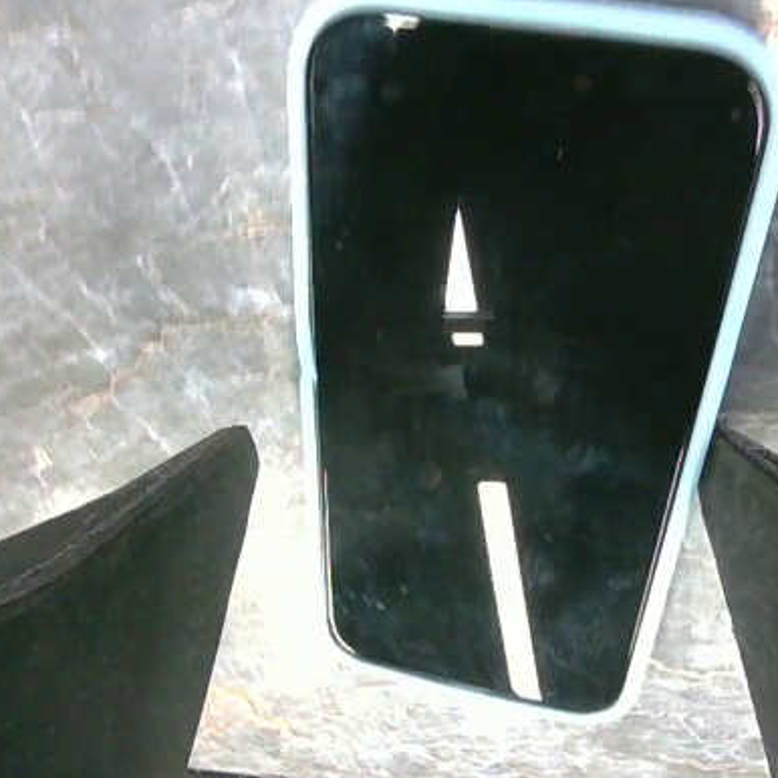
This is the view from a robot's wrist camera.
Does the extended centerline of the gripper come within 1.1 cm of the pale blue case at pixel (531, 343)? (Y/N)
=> N
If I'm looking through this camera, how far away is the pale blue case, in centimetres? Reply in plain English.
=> Roughly 13.9 cm from the viewpoint.
